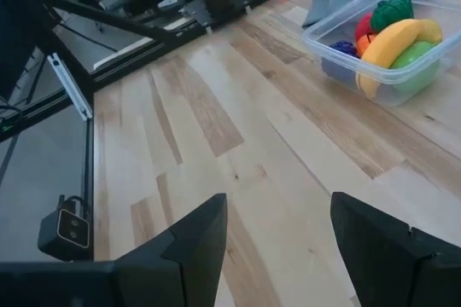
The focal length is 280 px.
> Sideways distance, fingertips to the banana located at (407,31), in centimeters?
16.3 cm to the right, approximately.
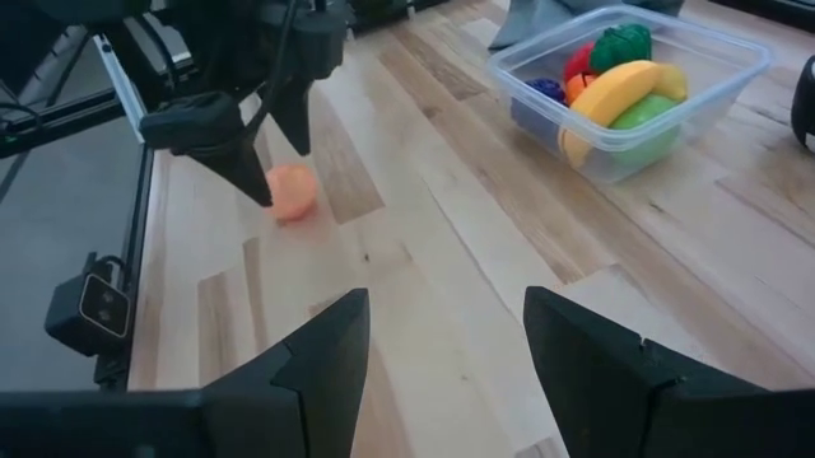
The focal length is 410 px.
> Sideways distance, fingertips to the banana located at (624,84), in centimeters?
15.7 cm to the right, approximately.
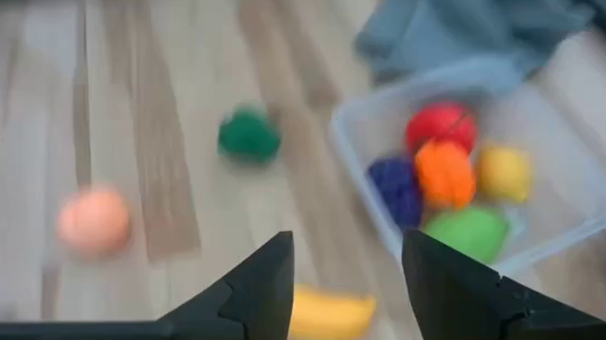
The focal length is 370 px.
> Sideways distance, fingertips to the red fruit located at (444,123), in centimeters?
9.9 cm to the right, approximately.
